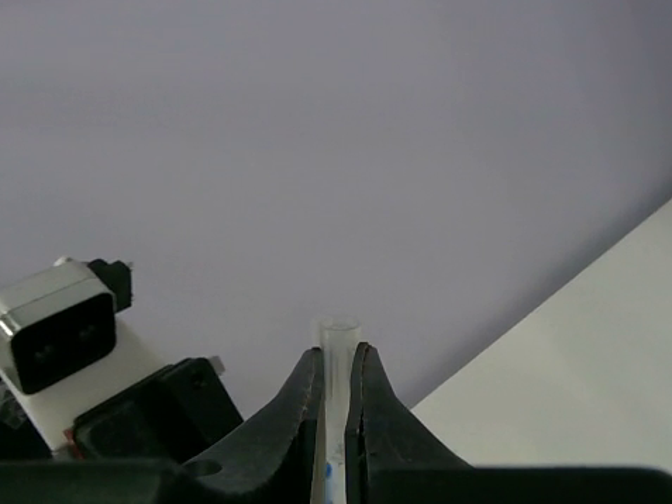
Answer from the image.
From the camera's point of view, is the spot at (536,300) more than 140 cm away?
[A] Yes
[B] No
B
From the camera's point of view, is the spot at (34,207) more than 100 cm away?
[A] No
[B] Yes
A
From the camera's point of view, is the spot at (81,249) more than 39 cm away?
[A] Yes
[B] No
A
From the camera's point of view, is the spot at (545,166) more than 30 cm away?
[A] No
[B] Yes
B
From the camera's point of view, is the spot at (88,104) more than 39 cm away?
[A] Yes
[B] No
A
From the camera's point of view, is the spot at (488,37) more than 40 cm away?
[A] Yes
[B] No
A
